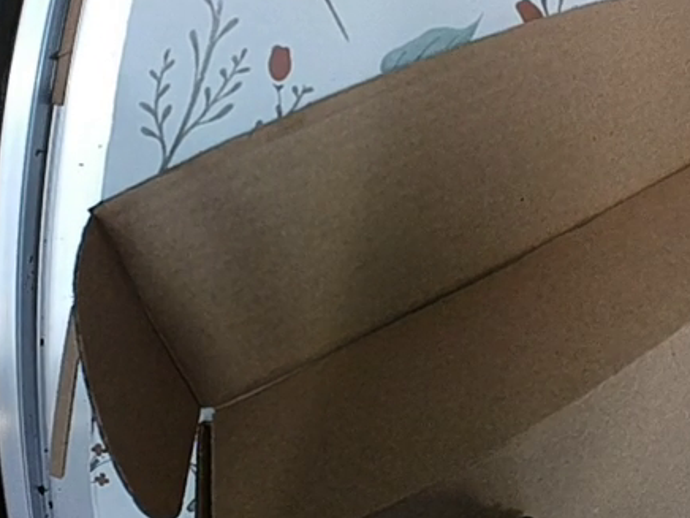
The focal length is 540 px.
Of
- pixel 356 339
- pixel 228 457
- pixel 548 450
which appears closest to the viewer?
pixel 548 450

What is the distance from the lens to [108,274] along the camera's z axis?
0.363ft

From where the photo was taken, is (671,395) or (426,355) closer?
(671,395)

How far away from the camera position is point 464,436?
0.305 feet

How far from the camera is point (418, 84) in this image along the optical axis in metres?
0.127

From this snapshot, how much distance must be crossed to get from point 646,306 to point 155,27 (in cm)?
12.7

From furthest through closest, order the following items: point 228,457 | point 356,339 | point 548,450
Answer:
1. point 356,339
2. point 228,457
3. point 548,450

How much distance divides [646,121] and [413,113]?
77 mm

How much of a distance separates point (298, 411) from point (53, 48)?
0.117 meters

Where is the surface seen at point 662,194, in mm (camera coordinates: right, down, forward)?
(94, -20, 140)

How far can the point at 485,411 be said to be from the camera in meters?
0.096

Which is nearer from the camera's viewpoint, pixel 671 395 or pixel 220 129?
pixel 671 395

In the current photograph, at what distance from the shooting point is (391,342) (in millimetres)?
128

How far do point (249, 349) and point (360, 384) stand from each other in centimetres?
2.9

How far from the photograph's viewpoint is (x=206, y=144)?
0.122 m

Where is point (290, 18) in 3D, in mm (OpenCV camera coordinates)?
(-13, -57, 120)

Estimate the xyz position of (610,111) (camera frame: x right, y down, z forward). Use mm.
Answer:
(76, -43, 139)

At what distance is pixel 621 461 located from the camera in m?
0.092

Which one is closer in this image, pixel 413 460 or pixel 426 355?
pixel 413 460

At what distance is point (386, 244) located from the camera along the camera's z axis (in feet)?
0.427

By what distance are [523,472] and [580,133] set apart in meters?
0.094

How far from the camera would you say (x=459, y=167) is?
5.16 inches
